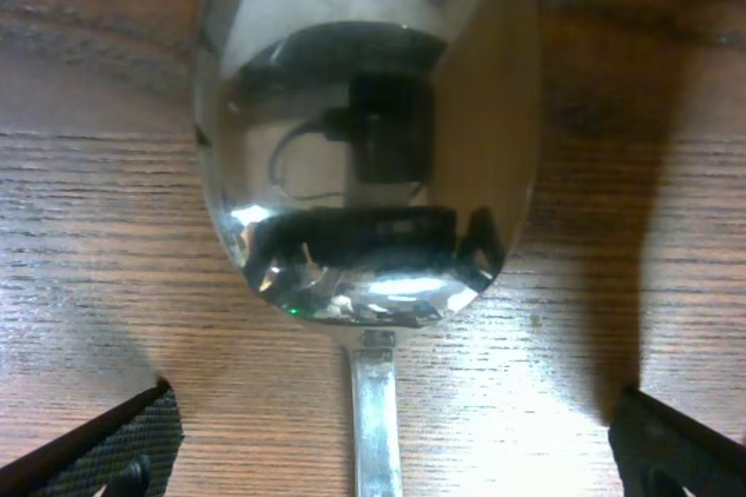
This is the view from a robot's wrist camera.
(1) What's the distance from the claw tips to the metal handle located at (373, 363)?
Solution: The metal handle located at (373, 363) is 1.4 cm away.
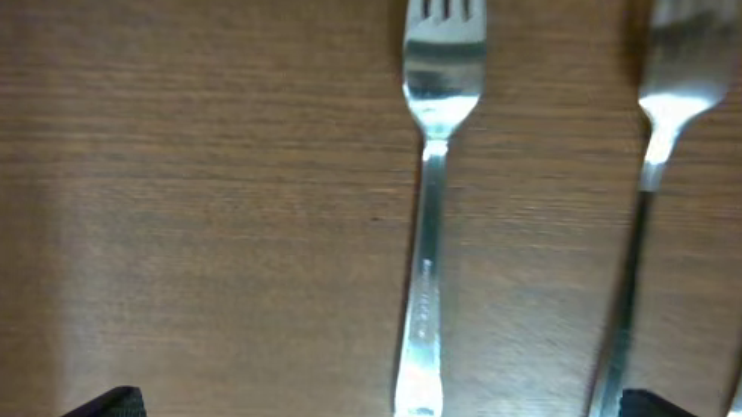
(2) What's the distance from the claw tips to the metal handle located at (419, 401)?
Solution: The metal handle located at (419, 401) is 11.4 cm away.
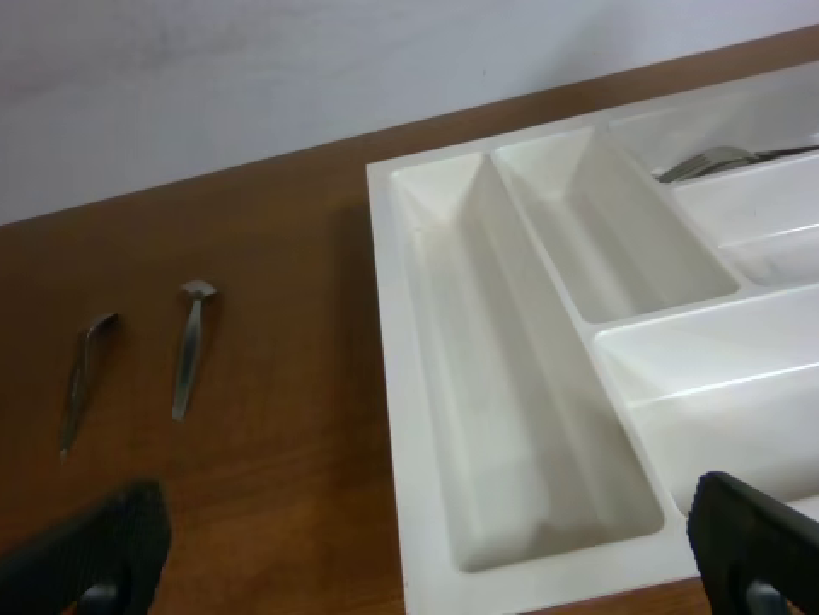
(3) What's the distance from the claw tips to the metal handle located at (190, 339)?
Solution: The metal handle located at (190, 339) is 32.7 cm away.
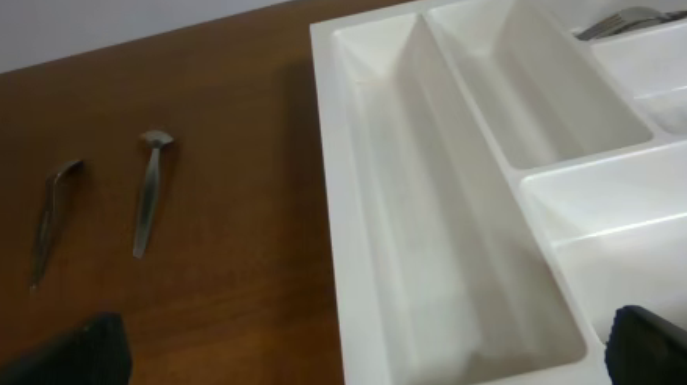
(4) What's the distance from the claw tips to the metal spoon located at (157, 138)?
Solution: The metal spoon located at (157, 138) is 36.3 cm away.
